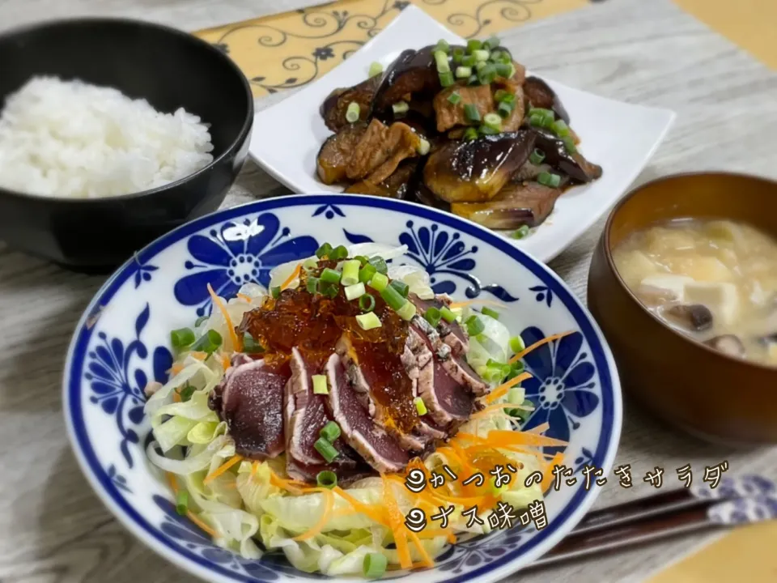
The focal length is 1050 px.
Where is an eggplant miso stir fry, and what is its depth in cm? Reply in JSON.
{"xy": [456, 135], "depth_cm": 53.9}
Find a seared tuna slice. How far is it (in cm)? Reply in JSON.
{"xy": [308, 421], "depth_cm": 36.8}
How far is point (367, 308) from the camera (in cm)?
38.1
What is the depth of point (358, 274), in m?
0.386
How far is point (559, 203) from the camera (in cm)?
52.9
